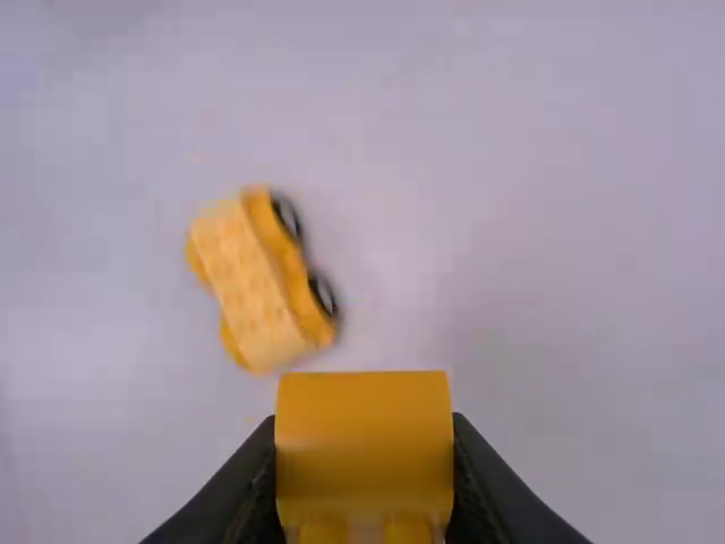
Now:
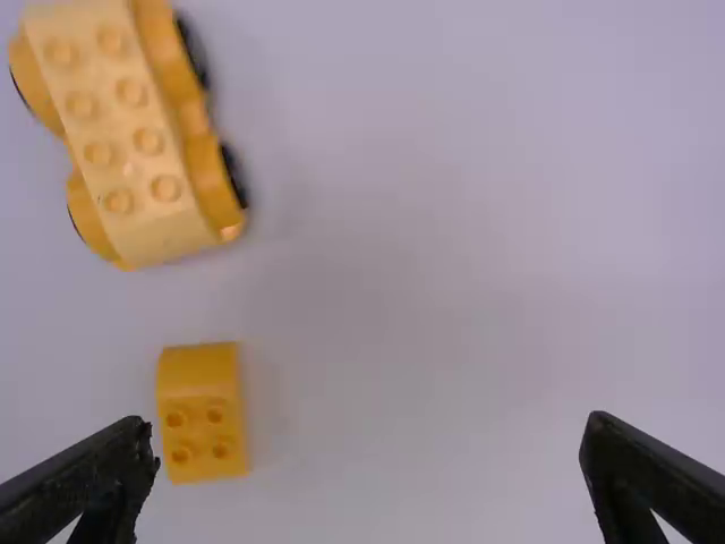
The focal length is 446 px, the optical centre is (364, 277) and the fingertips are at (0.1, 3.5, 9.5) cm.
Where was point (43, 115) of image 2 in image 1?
[201, 278]
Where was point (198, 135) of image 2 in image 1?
[294, 274]
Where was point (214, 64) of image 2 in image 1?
[307, 219]
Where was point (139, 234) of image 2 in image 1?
[259, 346]
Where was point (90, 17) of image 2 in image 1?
[222, 219]
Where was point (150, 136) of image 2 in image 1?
[260, 281]
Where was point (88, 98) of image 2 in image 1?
[224, 264]
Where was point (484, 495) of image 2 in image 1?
out of view
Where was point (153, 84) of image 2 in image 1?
[259, 247]
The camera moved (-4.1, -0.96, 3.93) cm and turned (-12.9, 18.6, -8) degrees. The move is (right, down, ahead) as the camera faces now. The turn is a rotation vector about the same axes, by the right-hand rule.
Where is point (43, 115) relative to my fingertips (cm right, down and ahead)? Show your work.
Same point in image 1: (201, 278)
Lens distortion: small, but there's too little parallax to triangulate reliably
Estimated depth ≈ 13.4 cm
Right of the camera ≈ -9.8 cm
Down from the camera ≈ -4.9 cm
From the fingertips = (right, down, depth) - fingertips = (-9.8, -4.9, 13.4) - (0.1, 3.5, 9.5) = (-9.9, -8.4, 3.9) cm
Between the fingers? no
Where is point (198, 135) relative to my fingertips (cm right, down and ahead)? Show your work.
Same point in image 1: (294, 274)
Lens distortion: small
Without the rotation = (294, 274) rotated by (12.9, -18.6, 8) degrees = (135, 142)
Parallax in x = 135 - 198 = -63 px
Pixels from centre = 135 - 364 = -229 px
Depth = (focal length * move right - pixels from centre * move ahead) / parallax = (446 * (-4.1) - (-229) * 3.93) / (-63) = (-1828.6 - (-899.97)) / (-63) = -928.63 / (-63) = 14.7 cm
Right of the camera = (x - centre x) * depth / focal length = (198 - 364) * 14.7 / 446 = -5.5 cm
Down from the camera = (y - centre y) * depth / focal length = (135 - 277) * 14.7 / 446 = -4.7 cm
From the fingertips = (right, down, depth) - fingertips = (-5.5, -4.7, 14.7) - (0.1, 3.5, 9.5) = (-5.6, -8.2, 5.2) cm
Between the fingers? no
